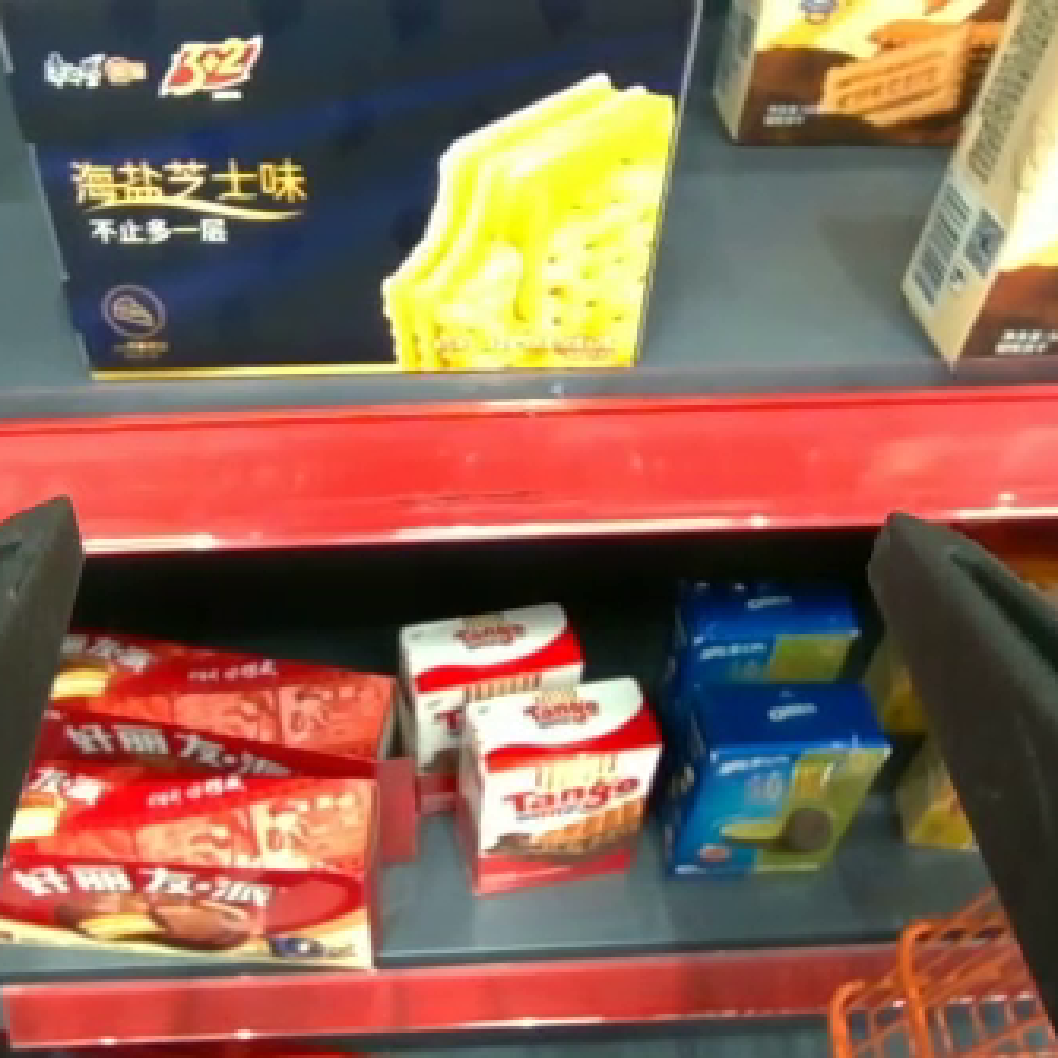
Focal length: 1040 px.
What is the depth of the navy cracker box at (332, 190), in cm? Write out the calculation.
Physical span ≈ 16.5 cm
Edges: (45, 190), (663, 190)
Apparent span = 663 - 45 = 618 px
Depth = focal length × physical span / apparent span = 1040 × 16.5 / 618 = 27.8 cm
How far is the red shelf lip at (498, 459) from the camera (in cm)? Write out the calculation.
Physical span ≈ 4.3 cm
Edges: (496, 404), (502, 537)
Apparent span = √((502 - 496)² + (537 - 404)²) = 133 px
Depth = focal length × physical span / apparent span = 1040 × 4.3 / 133 = 33.6 cm
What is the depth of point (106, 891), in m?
0.553
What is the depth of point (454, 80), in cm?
25.4
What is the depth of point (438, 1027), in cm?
59.2
